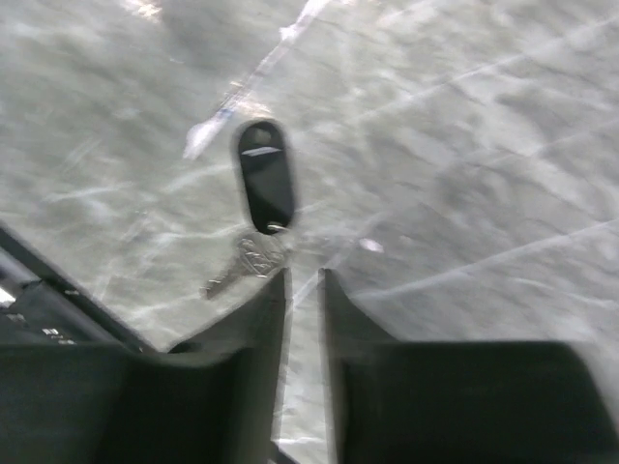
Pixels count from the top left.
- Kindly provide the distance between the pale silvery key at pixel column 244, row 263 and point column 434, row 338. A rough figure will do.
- 10 cm
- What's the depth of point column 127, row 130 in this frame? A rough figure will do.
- 17 cm
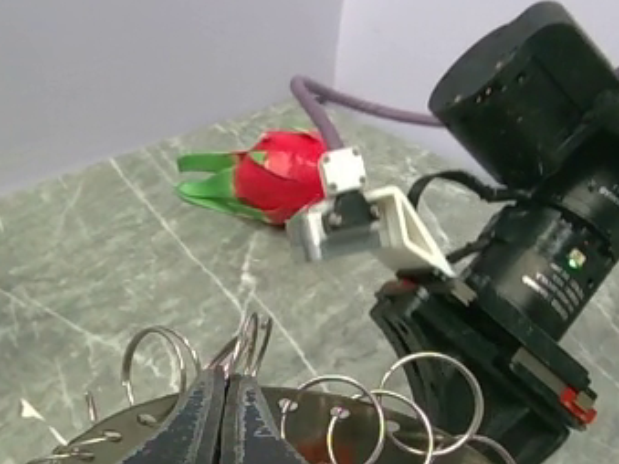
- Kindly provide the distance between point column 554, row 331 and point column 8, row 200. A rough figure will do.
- 58 cm
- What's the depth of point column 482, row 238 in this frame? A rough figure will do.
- 36 cm
